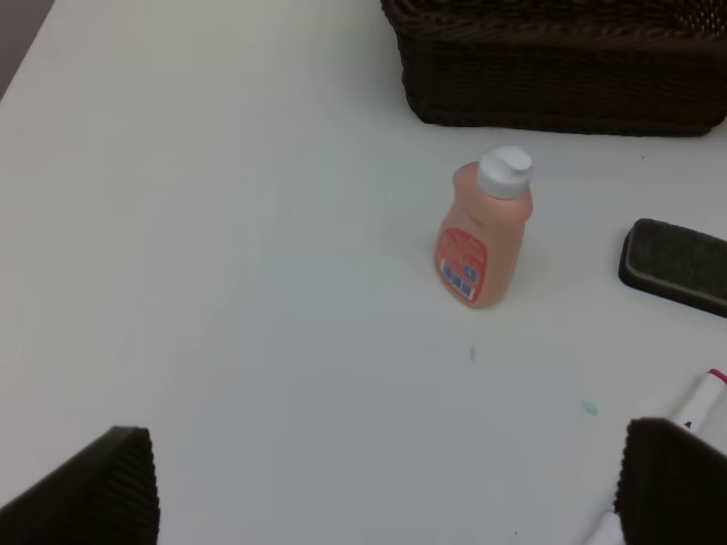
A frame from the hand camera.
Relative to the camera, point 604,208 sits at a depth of 48.3 centimeters.
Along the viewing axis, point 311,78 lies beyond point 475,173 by 18.2 centimeters.
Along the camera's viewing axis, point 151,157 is 47.9 centimeters out.
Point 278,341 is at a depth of 40.3 centimeters.
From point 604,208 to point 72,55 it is 41.3 centimeters.
